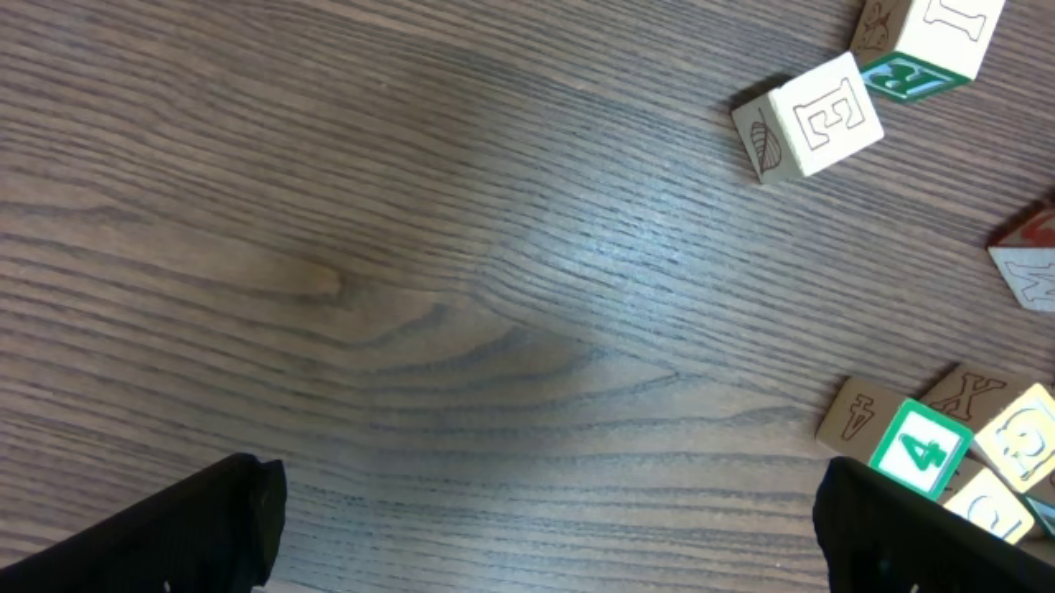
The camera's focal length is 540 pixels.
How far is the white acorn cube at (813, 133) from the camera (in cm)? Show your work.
Physical span ≈ 3.0 cm
Edges: (788, 83), (830, 165)
Apparent span = √((830 − 788)² + (165 − 83)²) = 92 px
Depth = focal length × physical span ÷ apparent span = 540 × 3.0 ÷ 92 = 17.6 cm
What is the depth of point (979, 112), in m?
0.207
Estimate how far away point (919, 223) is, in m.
0.209
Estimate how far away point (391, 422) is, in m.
0.202
